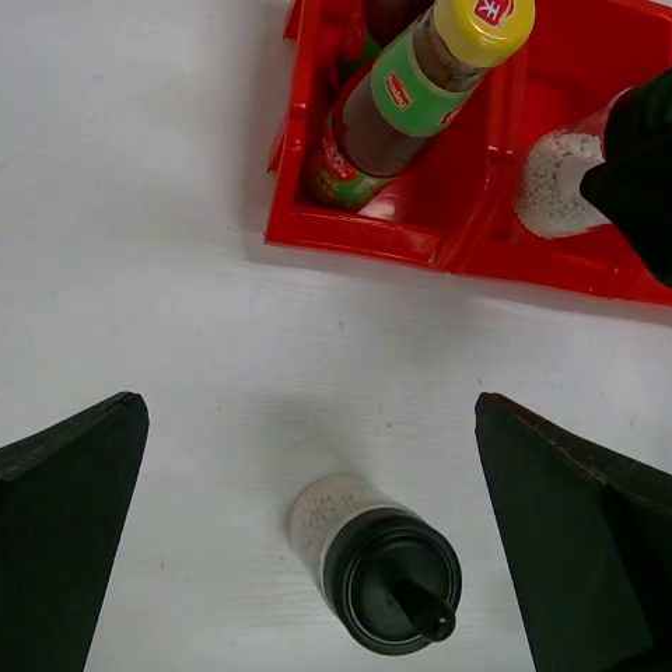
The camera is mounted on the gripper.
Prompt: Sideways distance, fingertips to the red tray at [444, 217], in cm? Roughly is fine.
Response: 8 centimeters right, roughly.

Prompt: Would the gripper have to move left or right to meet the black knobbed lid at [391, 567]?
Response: Right!

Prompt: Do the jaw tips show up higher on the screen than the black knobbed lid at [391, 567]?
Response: Yes.

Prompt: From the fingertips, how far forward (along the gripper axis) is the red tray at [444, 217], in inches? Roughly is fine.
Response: That'd be 8 inches.

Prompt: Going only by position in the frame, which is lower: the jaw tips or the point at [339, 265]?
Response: The jaw tips are lower in the frame.

